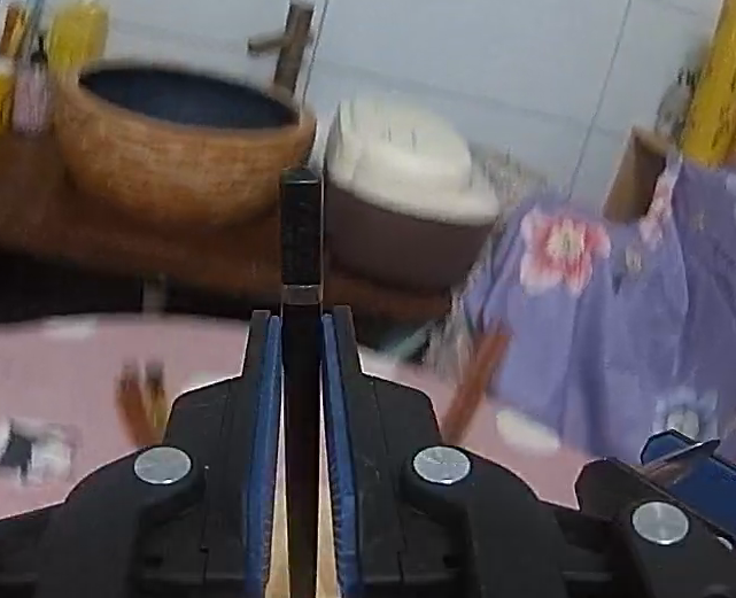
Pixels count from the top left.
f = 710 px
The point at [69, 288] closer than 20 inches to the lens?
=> no
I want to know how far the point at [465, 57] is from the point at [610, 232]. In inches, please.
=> about 18.5 inches
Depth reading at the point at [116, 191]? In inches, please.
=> about 34.0 inches
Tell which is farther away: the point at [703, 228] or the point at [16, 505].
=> the point at [703, 228]
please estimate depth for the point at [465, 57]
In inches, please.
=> about 49.5 inches
